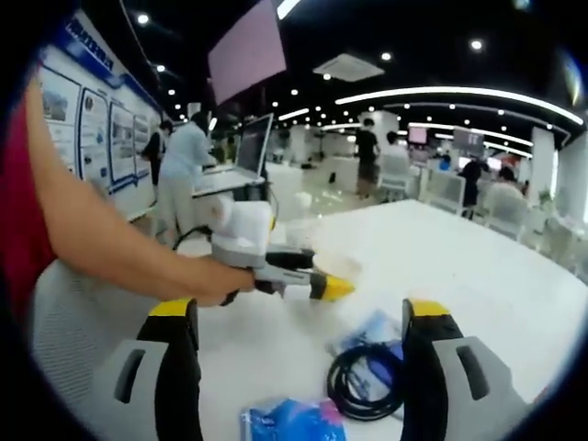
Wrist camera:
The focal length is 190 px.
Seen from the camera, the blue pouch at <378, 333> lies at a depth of 0.24 m.
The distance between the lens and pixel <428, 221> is 0.71 m.
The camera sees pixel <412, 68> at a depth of 2.28 m.
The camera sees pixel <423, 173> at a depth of 2.98 m.
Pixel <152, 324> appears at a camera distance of 0.06 m.
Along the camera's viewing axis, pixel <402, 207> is 0.90 m out.
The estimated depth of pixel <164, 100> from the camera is 3.09 m.
